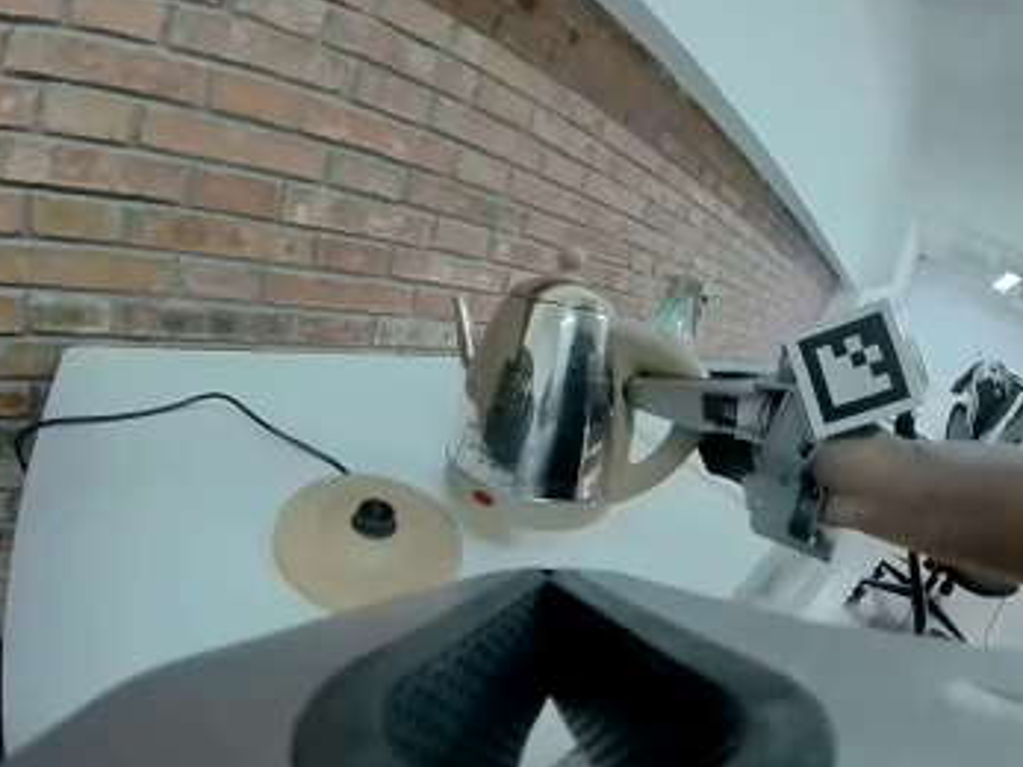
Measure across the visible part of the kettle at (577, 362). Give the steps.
Real span ≈ 17.8 cm
Opposite edges: (577, 281), (577, 502)
Apparent span = 502 - 281 = 221 px
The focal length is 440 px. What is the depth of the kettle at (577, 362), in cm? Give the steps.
Depth = focal length · real span / apparent span = 440 · 17.8 / 221 = 35.4 cm
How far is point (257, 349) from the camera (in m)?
0.580
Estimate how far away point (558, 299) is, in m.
0.344
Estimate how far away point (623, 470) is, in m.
0.365
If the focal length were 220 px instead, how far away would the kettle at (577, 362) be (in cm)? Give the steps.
Depth = focal length · real span / apparent span = 220 · 17.8 / 221 = 17.7 cm
